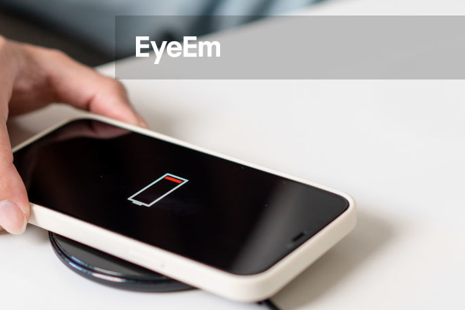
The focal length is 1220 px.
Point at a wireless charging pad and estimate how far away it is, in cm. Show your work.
Pixel: (110, 267)
Opposite edges: (50, 243), (191, 288)
Apparent size = sqrt((191 - 50)**2 + (288 - 243)**2) = 148 px
Actual size ~ 6.0 cm
Distance from the camera = focal length * actual size / apparent size = 1220 * 6.0 / 148 = 49.5 cm
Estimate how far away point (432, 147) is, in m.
0.585
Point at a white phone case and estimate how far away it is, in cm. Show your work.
Pixel: (189, 266)
Opposite edges: (31, 206), (321, 255)
Apparent size = sqrt((321 - 31)**2 + (255 - 206)**2) = 294 px
Actual size ~ 11.6 cm
Distance from the camera = focal length * actual size / apparent size = 1220 * 11.6 / 294 = 48.1 cm
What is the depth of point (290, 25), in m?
0.717
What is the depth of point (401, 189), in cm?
55.5
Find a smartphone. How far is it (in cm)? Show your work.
Pixel: (180, 205)
Opposite edges: (14, 162), (330, 247)
Apparent size = sqrt((330 - 14)**2 + (247 - 162)**2) = 327 px
Actual size ~ 13.7 cm
Distance from the camera = focal length * actual size / apparent size = 1220 * 13.7 / 327 = 51.1 cm
